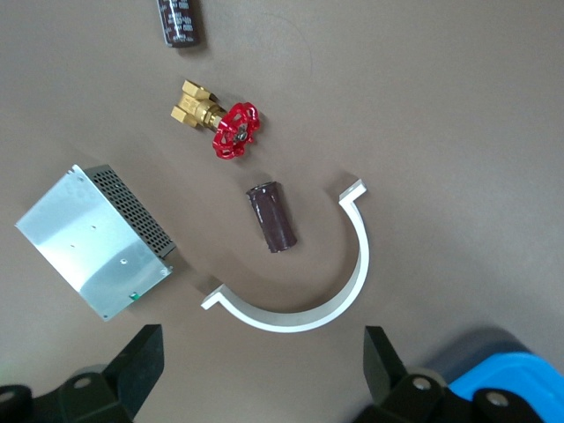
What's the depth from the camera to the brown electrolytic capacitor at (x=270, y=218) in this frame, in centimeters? 30.8 centimeters
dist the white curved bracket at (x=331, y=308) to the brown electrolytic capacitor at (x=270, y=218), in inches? 4.3 inches
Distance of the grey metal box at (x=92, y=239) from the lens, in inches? 12.7 inches
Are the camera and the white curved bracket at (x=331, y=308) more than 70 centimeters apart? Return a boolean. false
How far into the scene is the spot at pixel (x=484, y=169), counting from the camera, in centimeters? 30.0 centimeters
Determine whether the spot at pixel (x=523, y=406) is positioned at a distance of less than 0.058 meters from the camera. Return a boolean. false
